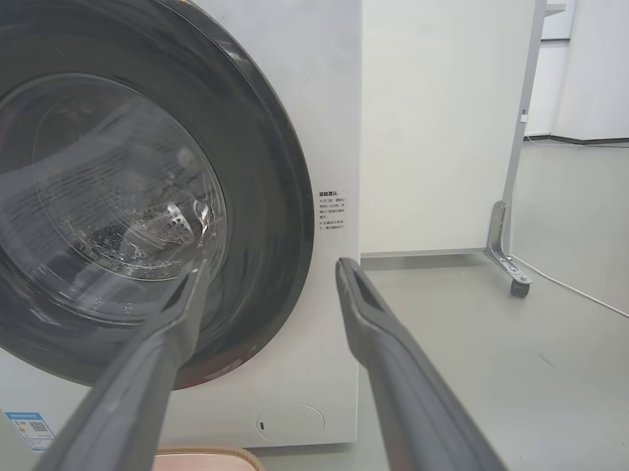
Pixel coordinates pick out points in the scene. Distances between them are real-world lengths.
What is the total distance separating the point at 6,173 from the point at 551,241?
153.3 centimetres

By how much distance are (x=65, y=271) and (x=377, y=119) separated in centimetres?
81.7

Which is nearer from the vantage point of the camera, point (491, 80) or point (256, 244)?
point (256, 244)

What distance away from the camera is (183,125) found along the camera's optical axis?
0.319 meters

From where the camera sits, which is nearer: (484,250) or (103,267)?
(103,267)

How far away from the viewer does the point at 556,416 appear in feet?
1.900

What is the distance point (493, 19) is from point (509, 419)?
914 mm

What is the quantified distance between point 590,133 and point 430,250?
2.634 m

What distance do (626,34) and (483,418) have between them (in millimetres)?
3233

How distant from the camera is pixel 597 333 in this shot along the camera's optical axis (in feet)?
2.569

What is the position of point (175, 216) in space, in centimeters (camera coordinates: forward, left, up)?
(38.8, 17.1, 2.4)

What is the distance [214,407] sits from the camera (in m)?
0.456

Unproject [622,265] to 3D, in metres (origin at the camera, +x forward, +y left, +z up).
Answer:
(1.061, -0.961, -0.094)

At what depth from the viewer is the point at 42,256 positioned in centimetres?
38.2

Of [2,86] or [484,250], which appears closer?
[2,86]

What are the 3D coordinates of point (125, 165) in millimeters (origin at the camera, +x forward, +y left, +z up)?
(356, 216, 81)

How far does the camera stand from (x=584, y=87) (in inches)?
109.91

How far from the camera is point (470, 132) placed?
3.136 ft

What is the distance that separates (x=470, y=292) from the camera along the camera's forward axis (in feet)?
3.214

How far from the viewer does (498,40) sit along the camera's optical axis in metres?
0.878

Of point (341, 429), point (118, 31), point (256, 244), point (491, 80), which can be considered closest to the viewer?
point (118, 31)

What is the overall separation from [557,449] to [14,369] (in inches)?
33.67

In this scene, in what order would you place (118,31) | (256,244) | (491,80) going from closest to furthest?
(118,31) → (256,244) → (491,80)
